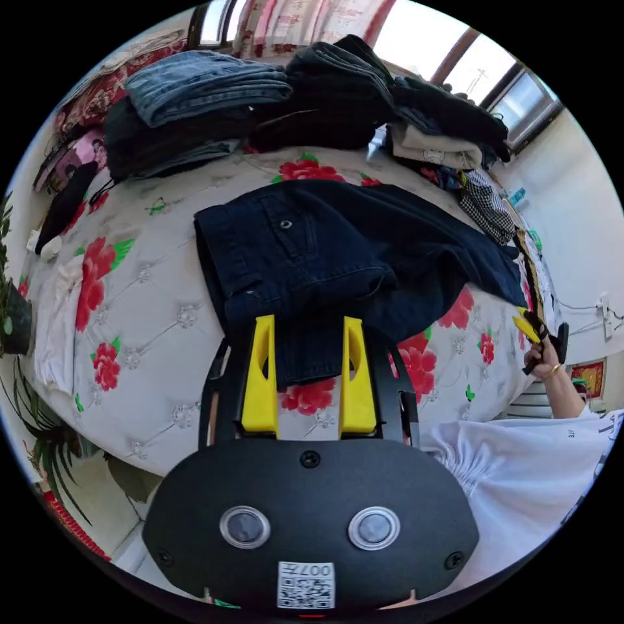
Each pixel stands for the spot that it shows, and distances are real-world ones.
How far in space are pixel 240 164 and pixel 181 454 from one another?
2.293ft

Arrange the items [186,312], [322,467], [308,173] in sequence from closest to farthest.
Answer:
[322,467], [186,312], [308,173]

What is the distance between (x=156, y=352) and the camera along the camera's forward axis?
24.4cm

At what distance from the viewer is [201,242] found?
30.7 centimetres

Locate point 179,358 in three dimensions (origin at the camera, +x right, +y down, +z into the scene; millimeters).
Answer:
(-232, 72, 252)

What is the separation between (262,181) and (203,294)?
0.328m

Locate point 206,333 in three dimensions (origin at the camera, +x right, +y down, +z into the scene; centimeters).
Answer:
(-18.5, 3.0, 27.3)

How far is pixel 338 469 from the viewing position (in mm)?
44

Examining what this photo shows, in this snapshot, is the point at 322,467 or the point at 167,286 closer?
the point at 322,467

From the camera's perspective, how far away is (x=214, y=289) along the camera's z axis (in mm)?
279

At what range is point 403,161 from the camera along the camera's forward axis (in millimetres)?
545

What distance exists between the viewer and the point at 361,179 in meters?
0.464

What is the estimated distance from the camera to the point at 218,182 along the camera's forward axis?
0.358m

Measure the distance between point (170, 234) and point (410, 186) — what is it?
2.511 ft

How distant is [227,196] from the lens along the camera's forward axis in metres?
0.352

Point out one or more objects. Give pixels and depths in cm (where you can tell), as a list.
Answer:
- dark blue jeans [312,253]
- potted plant [13,312]
- flowered bedcover [162,325]: 25.8 cm

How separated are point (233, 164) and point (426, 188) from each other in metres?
0.711

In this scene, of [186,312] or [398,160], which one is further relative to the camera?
[398,160]
